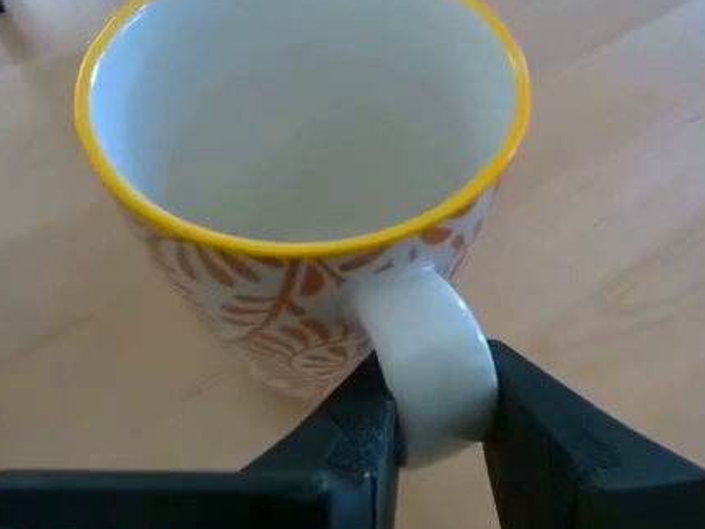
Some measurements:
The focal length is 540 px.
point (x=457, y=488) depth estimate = 16.9 cm
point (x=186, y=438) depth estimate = 17.9 cm
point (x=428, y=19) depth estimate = 11.6 cm
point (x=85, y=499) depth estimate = 3.6 cm
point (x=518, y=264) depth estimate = 20.6 cm
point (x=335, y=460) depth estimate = 6.1 cm
